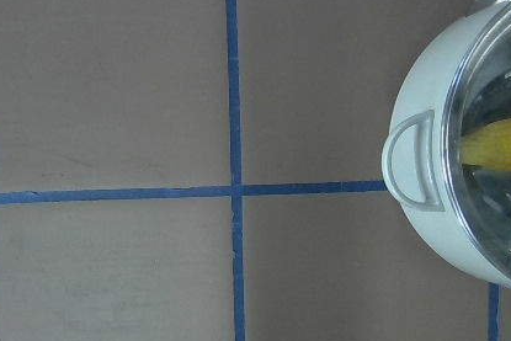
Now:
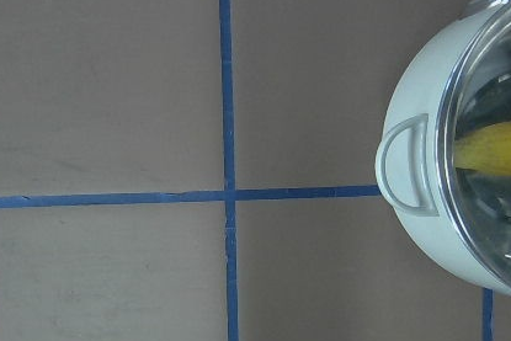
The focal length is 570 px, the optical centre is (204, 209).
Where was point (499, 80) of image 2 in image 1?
[505, 76]
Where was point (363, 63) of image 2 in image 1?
[370, 59]
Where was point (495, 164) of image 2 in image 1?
[501, 159]
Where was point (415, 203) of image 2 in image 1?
[421, 199]
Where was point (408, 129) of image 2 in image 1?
[414, 126]
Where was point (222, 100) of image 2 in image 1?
[229, 96]
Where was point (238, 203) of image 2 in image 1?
[244, 198]
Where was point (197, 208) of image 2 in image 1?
[204, 204]
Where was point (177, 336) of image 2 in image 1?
[184, 331]
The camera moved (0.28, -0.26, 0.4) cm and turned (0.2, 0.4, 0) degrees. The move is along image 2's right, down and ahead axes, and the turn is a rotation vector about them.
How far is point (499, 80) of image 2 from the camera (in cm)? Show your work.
In image 1: (505, 76)
Lens distortion: small
With the camera's turn undone = (505, 76) rotated by (-0.2, -0.4, 0) degrees = (500, 79)
Parallax in x = 500 - 499 = 1 px, too small to triangulate
Depth by eye ≈ 47.8 cm
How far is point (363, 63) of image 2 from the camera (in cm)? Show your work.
In image 1: (370, 59)
Lens distortion: small
With the camera's turn undone = (370, 59) rotated by (-0.2, -0.4, 0) degrees = (366, 61)
Parallax in x = 366 - 363 = 3 px, too small to triangulate
Depth by eye ≈ 52.0 cm
